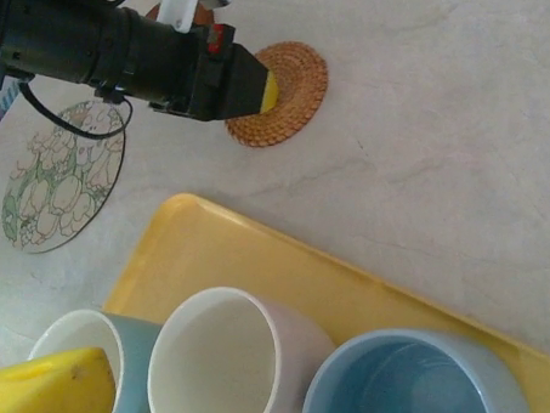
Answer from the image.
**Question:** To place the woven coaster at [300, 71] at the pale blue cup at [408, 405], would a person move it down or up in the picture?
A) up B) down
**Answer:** B)

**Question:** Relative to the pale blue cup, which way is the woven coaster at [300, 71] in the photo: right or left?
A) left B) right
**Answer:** A)

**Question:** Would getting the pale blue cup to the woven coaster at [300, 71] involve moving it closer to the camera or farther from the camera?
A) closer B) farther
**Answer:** B)

